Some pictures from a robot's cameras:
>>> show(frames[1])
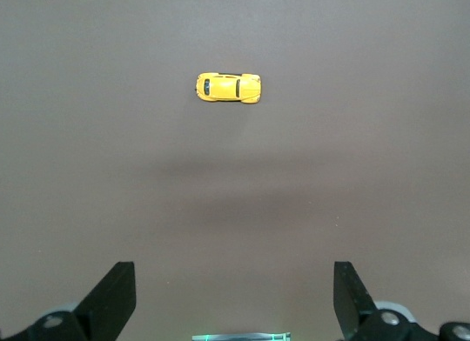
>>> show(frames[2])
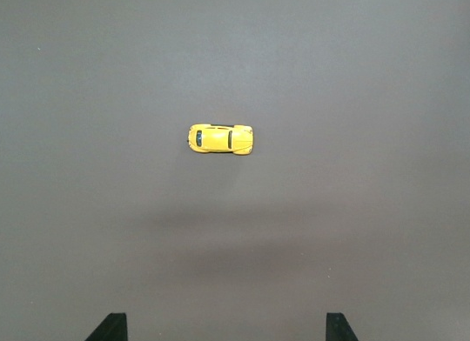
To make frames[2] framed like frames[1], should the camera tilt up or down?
down
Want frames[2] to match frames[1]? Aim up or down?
down
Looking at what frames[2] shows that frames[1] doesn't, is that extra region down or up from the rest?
up
